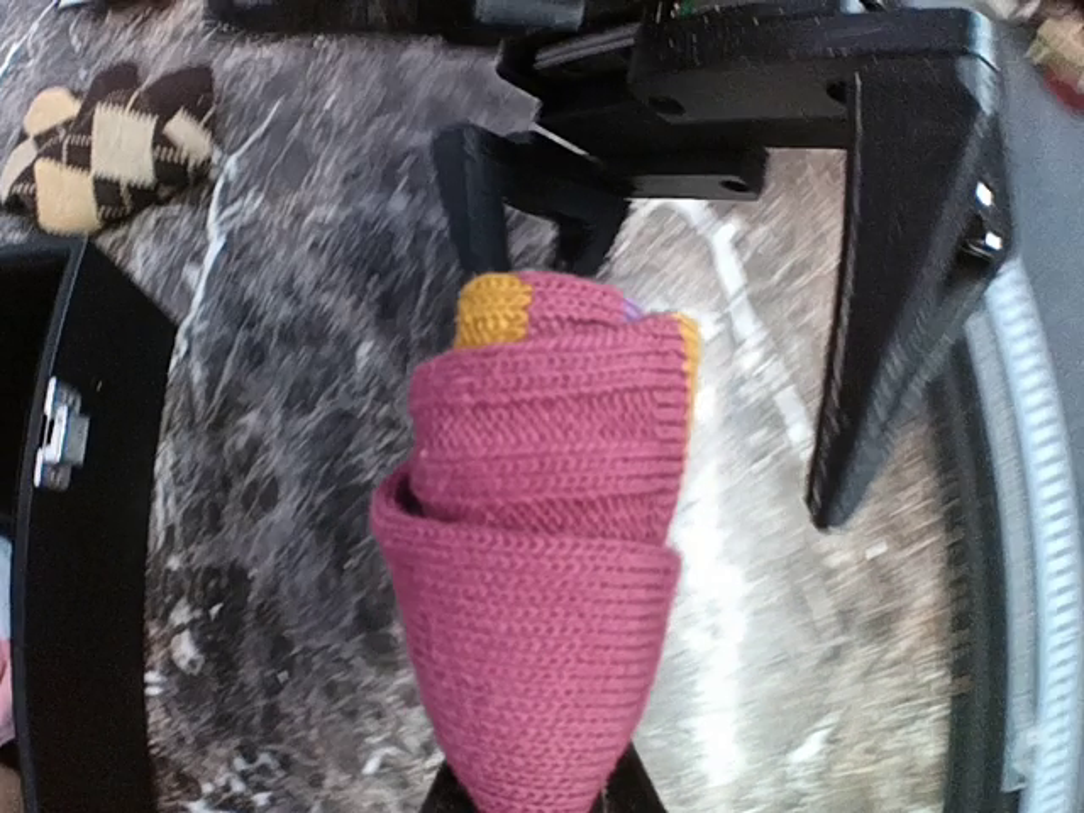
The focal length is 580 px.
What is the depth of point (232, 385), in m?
0.210
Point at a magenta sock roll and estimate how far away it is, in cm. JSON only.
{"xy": [542, 559], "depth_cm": 6.1}
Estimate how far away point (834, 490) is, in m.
0.091
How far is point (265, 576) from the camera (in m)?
0.194
